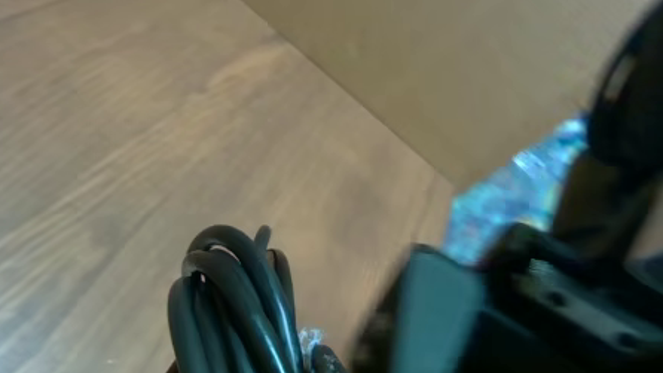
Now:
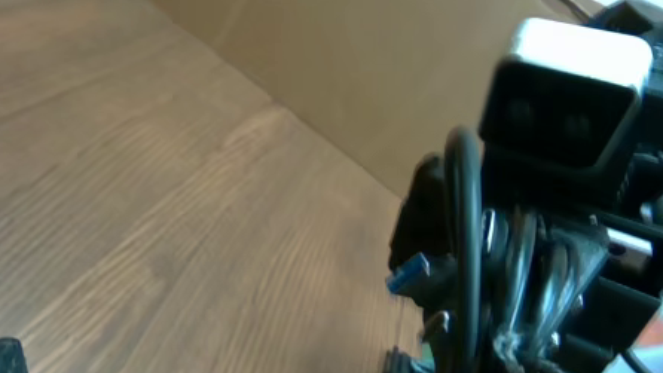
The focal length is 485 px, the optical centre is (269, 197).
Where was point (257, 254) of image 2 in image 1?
[231, 217]
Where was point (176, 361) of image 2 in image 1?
[107, 346]
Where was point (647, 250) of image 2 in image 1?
moved
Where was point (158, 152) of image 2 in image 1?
[122, 91]
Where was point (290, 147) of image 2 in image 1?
[290, 90]
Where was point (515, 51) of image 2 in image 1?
moved
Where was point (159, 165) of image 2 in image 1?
[121, 107]
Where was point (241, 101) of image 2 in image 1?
[237, 34]
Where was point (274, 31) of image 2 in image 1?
out of view
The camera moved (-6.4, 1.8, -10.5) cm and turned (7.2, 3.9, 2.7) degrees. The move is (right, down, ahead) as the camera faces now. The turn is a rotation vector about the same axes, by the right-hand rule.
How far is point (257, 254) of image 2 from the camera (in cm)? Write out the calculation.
Match in image 1: (231, 217)
Lens distortion: small
With the camera's turn undone = (231, 217) rotated by (-7.2, -3.9, -2.7) degrees = (199, 282)
Disparity in x = 199 − 257 = -58 px
Pixels from centre = 199 − 269 = -70 px
Depth = (focal length × move right − pixels from centre × move ahead) / disparity = (485 × (-6.4) − (-70) × (-10.5)) / (-58) = (-3104 − 735) / (-58) = -3839 / (-58) = 66.2 cm
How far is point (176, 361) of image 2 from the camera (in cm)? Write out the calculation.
Match in image 1: (107, 346)
Lens distortion: small
With the camera's turn undone = (107, 346) rotated by (-7.2, -3.9, -2.7) degrees = (69, 430)
Disparity in x = 69 − 176 = -107 px
Pixels from centre = 69 − 269 = -200 px
Depth = (focal length × move right − pixels from centre × move ahead) / disparity = (485 × (-6.4) − (-200) × (-10.5)) / (-107) = (-3104 − 2100) / (-107) = -5204 / (-107) = 48.6 cm
